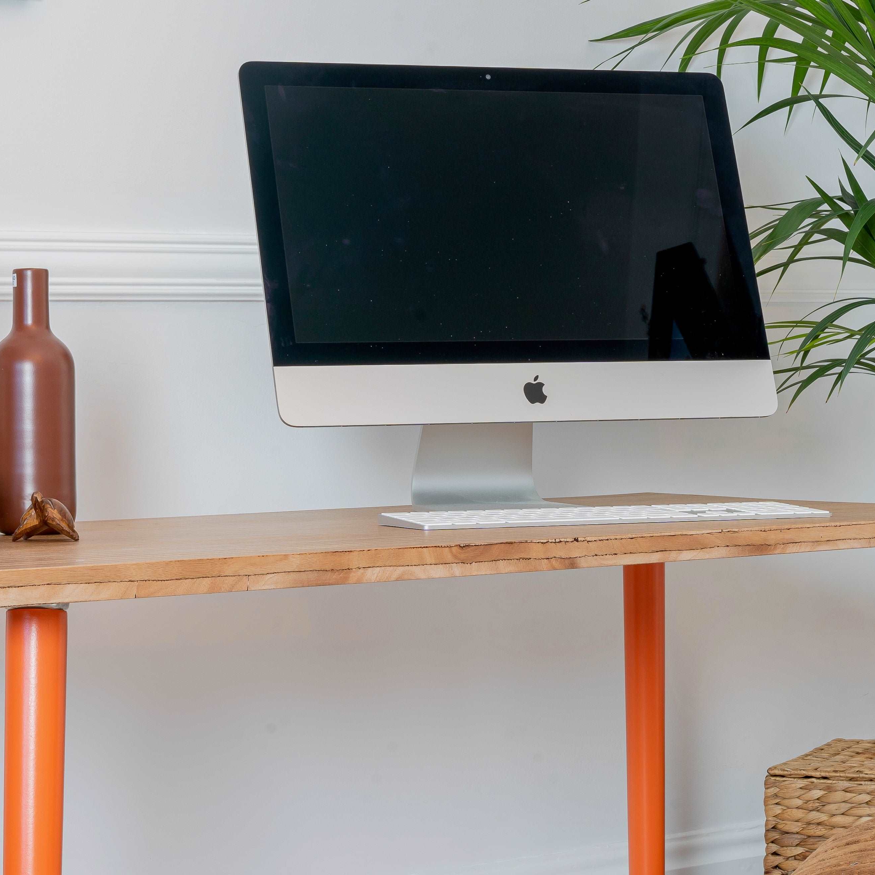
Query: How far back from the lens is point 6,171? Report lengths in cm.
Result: 226 cm.
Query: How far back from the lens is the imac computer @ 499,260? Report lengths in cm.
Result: 207 cm.
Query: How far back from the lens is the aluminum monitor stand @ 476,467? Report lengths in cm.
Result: 210 cm.
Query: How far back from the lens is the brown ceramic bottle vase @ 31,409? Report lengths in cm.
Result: 185 cm.
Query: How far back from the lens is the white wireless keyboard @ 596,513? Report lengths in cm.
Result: 192 cm.
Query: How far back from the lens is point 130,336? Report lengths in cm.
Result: 234 cm.
